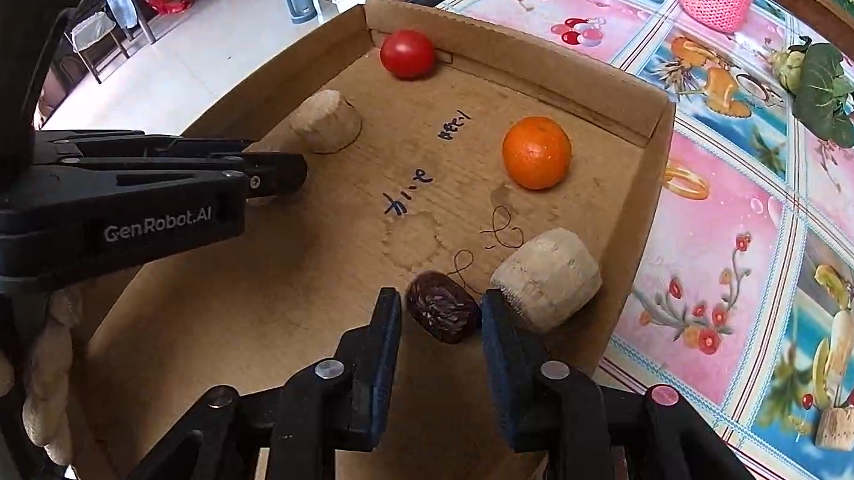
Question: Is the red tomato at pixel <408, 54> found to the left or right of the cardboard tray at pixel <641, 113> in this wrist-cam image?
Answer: left

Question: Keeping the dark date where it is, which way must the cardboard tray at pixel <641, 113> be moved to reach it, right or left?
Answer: left

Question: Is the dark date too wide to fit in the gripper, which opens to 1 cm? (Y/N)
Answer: Y

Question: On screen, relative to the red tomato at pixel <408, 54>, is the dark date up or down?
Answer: down

